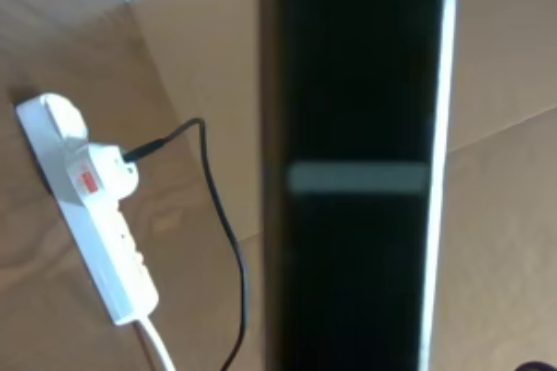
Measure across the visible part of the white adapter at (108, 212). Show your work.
True size: about 20.4 cm
Opposite edges: (53, 94), (154, 308)
Size in the image = sqrt((154 - 53)^2 + (308 - 94)^2) = 237 px
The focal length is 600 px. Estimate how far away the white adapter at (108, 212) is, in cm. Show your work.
Depth = focal length * true size / size in the image = 600 * 20.4 / 237 = 51.6 cm
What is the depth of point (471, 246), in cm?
89.8
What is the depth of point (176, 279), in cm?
67.0
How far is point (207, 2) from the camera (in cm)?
90.9
